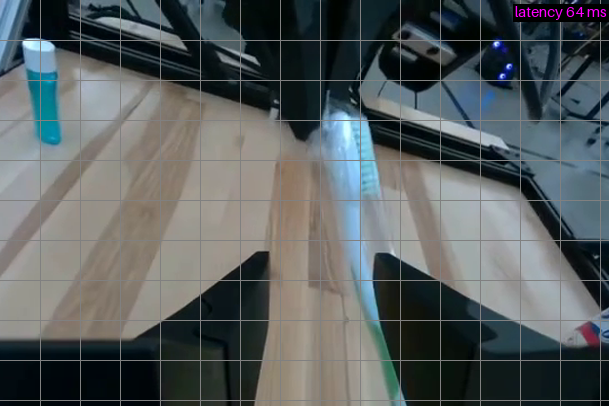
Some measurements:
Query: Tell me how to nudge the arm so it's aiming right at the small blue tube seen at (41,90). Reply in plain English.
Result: Needs 228 mm left and 37 mm up to point at the small blue tube seen at (41,90).
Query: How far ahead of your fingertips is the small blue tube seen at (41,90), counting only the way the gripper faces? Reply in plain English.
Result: 240 mm ahead.
